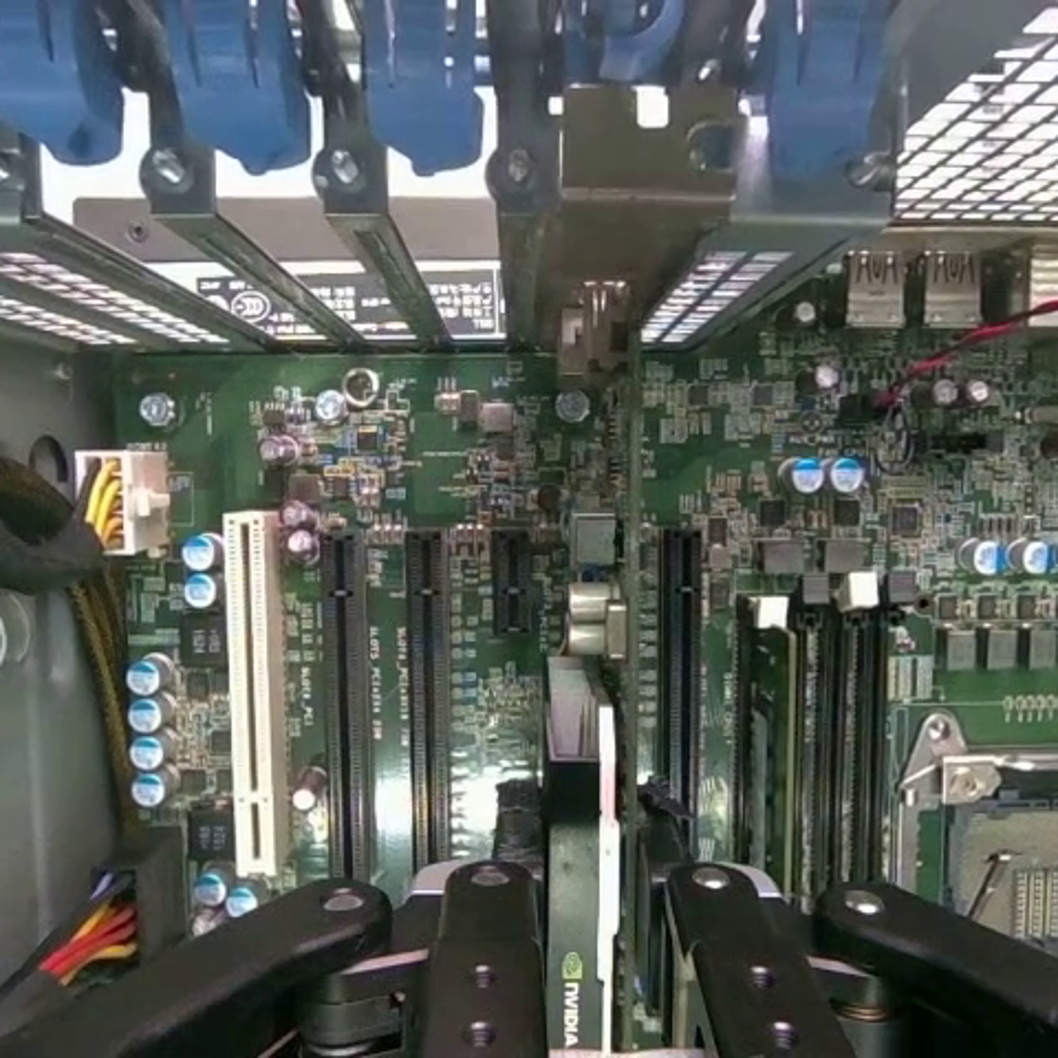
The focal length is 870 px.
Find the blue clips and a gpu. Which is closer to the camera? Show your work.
Blue clips: pixel (428, 76), depth: about 8.9 cm
Gpu: pixel (580, 796), depth: about 13.5 cm
Comparison: 8.9 < 13.5
Answer: blue clips
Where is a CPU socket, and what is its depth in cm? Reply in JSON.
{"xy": [1043, 847], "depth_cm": 22.3}
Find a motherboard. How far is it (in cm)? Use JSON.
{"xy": [437, 463], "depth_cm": 21.4}
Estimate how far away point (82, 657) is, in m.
0.207
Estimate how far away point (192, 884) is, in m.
0.213
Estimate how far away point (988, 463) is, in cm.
21.7
